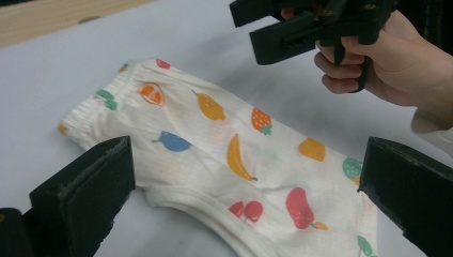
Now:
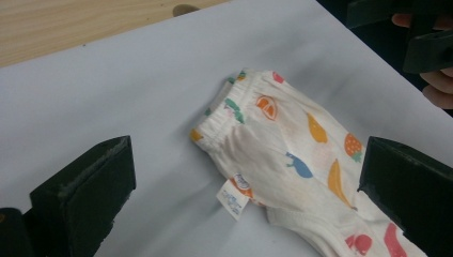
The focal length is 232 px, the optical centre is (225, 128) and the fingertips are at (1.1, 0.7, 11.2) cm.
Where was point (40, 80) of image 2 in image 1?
out of view
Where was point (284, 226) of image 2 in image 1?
[158, 204]
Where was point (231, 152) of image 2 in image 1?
[97, 138]
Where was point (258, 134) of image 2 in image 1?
[131, 118]
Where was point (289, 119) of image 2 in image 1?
[175, 101]
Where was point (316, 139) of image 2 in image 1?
[210, 117]
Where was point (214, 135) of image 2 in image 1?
[78, 125]
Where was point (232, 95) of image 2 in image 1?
[109, 86]
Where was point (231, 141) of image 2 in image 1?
[96, 128]
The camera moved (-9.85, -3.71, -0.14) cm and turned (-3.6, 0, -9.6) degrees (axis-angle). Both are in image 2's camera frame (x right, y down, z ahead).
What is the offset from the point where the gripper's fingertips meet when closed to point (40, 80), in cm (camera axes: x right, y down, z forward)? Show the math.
In image 1: out of view, so can't triangulate
Estimated depth ~ 16.8 cm
Right of the camera ~ -13.6 cm
Down from the camera ~ -3.5 cm
Offset = (right, down, depth) - fingertips = (-13.6, -3.5, 16.8) - (1.1, 0.7, 11.2) = (-14.7, -4.2, 5.6) cm
If I closed now, would that point be between the fingertips? no
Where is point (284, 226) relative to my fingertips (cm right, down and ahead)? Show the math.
In image 1: (158, 204)
Lens distortion: small
With the camera's turn undone = (158, 204) rotated by (3.6, 0, 9.6) degrees = (149, 176)
Shift in x = 149 - 284 = -135 px
Pixels from centre = 149 - 225 = -76 px
Depth = (focal length * move right - pixels from centre * move ahead) / shift = (232 * (-9.85) - (-76) * (-0.14)) / (-135) = (-2285.2 - 10.64) / (-135) = -2295.84 / (-135) = 17.0 cm
Right of the camera = (x - centre x) * depth / focal length = (284 - 225) * 17.0 / 232 = 4.3 cm
Down from the camera = (y - centre y) * depth / focal length = (226 - 128) * 17.0 / 232 = 7.2 cm
Offset = (right, down, depth) - fingertips = (4.3, 7.2, 17.0) - (1.1, 0.7, 11.2) = (3.2, 6.5, 5.8) cm
If I closed now, would that point be between the fingertips? no
